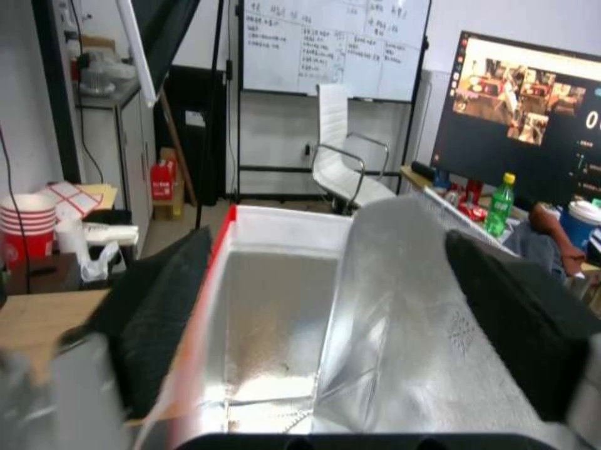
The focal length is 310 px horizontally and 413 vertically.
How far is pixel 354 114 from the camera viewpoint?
8.897ft

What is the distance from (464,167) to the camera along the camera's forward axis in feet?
3.70

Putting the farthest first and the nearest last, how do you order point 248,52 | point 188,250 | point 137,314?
point 248,52, point 188,250, point 137,314

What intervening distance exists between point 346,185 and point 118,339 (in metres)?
2.02

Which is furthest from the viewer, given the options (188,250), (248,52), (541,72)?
(248,52)

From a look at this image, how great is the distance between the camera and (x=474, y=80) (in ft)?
3.45

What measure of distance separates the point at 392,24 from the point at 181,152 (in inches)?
72.84

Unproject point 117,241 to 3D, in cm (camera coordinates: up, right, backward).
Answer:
(-4.1, -60.7, -99.8)

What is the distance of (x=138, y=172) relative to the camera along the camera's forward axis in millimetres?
1846

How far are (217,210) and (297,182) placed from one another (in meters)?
0.75

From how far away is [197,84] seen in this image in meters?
2.34

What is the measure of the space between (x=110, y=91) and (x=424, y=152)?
241.8cm

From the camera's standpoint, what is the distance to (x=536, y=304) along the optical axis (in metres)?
0.08

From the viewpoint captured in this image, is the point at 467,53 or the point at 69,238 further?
the point at 467,53

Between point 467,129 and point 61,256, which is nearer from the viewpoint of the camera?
point 61,256

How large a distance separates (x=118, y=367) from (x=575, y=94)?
1.35 m

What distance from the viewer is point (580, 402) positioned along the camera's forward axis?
71 millimetres

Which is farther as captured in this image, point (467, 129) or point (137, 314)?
point (467, 129)

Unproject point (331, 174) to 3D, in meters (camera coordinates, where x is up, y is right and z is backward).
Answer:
(0.265, 0.205, -2.115)

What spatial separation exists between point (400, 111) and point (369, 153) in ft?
1.36

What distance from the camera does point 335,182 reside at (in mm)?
2038

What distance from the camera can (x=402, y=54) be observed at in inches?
98.35

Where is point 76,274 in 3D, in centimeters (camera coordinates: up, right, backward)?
(-10.4, -63.7, -85.8)
